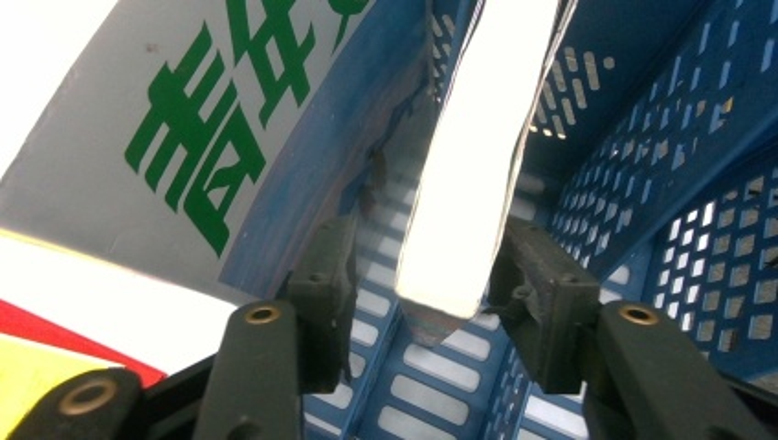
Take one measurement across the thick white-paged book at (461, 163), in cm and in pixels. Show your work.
Physical size ≈ 1.8 cm
Endpoints: (429, 153), (515, 180)
Apparent size = √((515 - 429)² + (180 - 153)²) = 90 px
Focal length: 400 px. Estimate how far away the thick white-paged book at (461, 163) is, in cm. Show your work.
Distance from the camera = focal length · physical size / apparent size = 400 · 1.8 / 90 = 8.0 cm
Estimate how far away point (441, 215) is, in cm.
7.8
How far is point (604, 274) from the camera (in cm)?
16.5
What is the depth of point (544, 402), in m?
0.284
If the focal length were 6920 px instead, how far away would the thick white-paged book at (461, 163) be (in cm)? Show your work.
Distance from the camera = focal length · physical size / apparent size = 6920 · 1.8 / 90 = 138.4 cm
